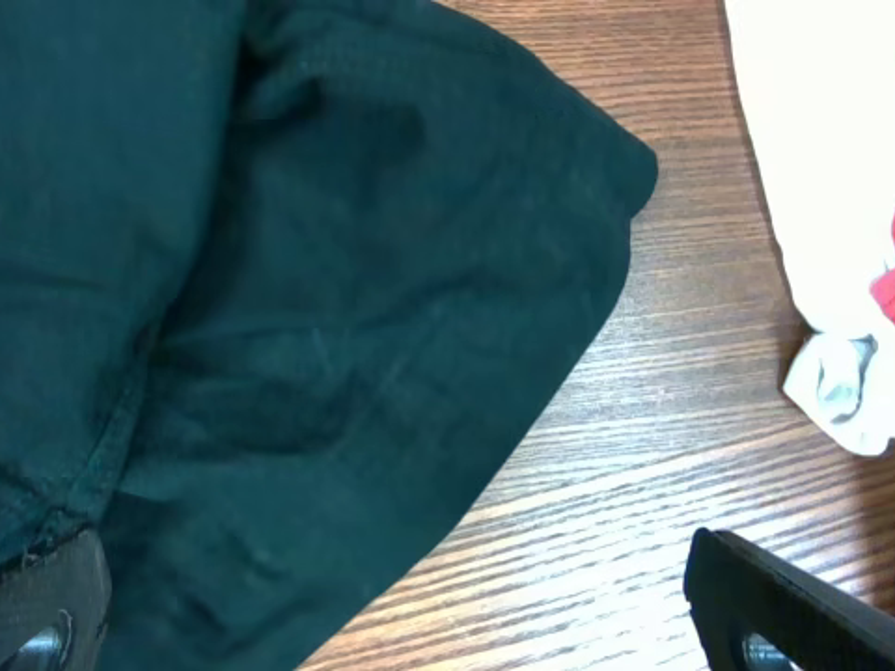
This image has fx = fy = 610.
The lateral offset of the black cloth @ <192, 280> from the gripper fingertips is 70 mm left.
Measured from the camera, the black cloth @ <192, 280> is 194 mm away.
